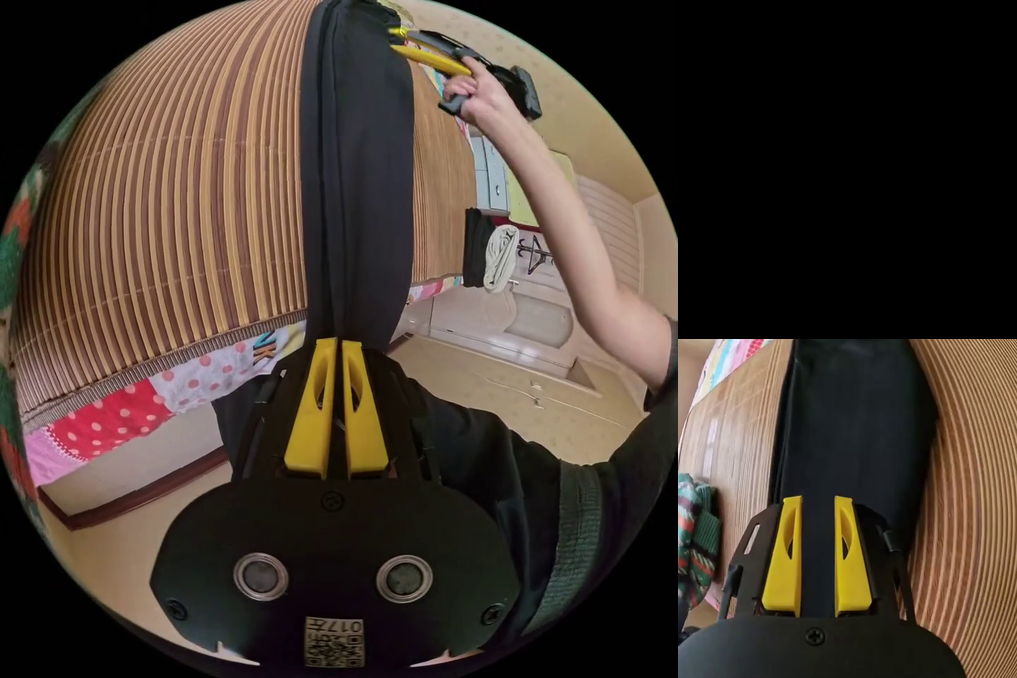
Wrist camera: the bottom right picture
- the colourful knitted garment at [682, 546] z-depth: 0.30 m
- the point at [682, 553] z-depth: 0.30 m
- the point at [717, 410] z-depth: 0.45 m
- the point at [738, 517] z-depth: 0.37 m
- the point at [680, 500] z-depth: 0.34 m
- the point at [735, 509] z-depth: 0.37 m
